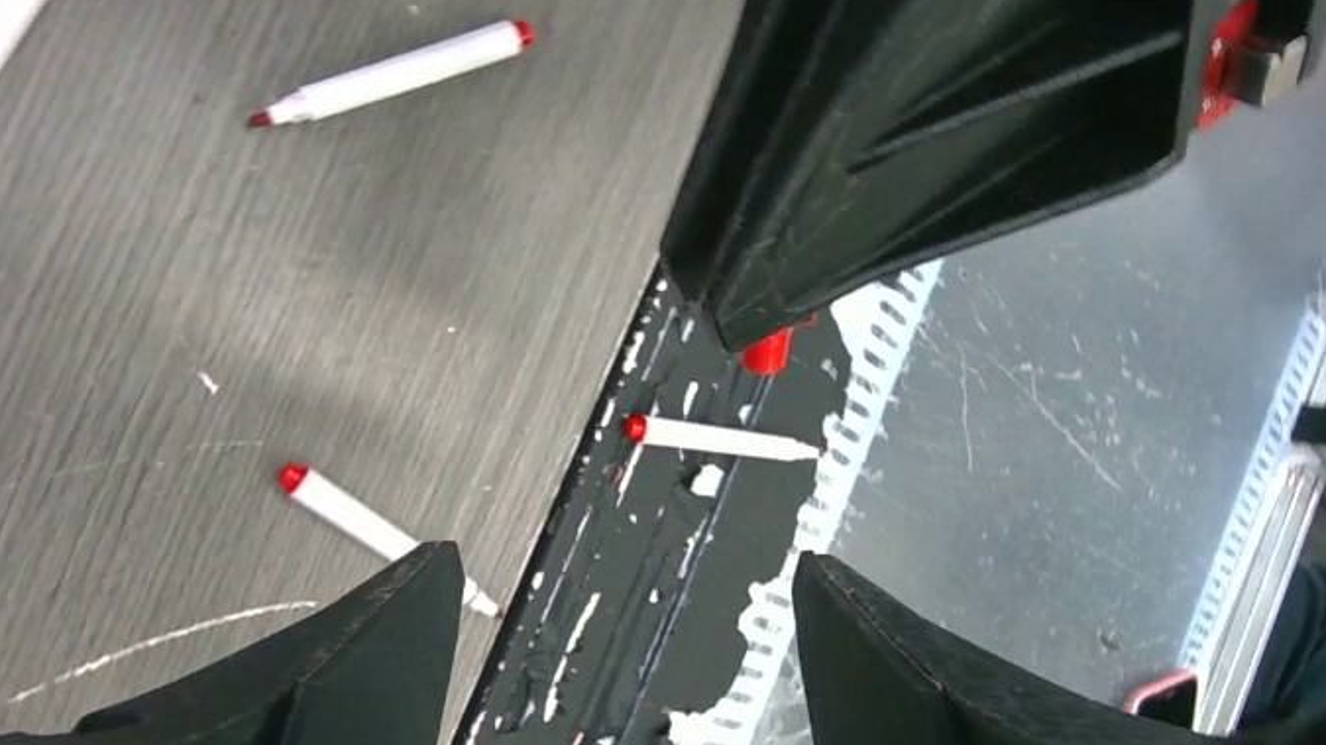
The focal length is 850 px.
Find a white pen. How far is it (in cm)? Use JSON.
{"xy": [499, 40], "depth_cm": 25.2}
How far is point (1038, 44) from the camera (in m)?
0.127
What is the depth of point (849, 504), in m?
0.368
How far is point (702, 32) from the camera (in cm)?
29.6
